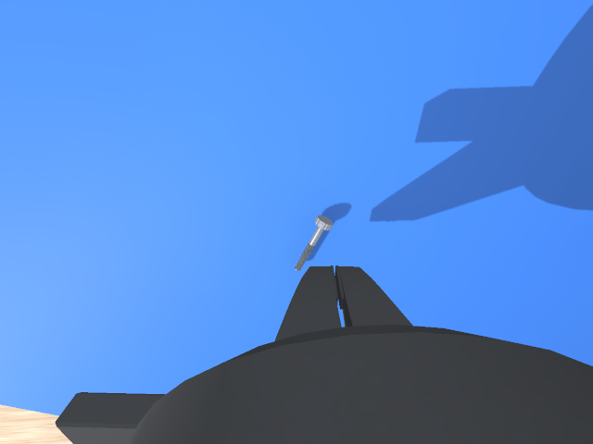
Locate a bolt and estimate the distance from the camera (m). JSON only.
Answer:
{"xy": [322, 225], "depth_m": 0.098}

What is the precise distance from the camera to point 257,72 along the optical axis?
81mm

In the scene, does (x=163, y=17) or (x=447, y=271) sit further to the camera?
(x=447, y=271)

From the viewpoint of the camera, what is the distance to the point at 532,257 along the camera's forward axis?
11.3 cm

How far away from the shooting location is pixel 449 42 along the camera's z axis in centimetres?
7.8

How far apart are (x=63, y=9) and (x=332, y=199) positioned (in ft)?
0.337

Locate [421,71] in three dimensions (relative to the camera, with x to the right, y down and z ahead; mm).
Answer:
(40, -49, 81)

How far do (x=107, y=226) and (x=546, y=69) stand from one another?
0.170m

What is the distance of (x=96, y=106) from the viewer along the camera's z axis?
3.36 inches

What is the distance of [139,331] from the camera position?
5.27 inches

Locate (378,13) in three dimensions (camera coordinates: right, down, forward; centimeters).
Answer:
(2.4, -6.2, 7.4)

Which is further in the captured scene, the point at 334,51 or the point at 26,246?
the point at 26,246

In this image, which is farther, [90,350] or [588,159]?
[90,350]

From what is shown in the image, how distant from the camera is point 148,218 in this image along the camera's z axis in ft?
0.342

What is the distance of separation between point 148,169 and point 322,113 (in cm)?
6.8

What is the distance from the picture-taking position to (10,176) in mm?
96

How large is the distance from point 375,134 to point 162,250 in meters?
0.101

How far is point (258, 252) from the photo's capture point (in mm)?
112
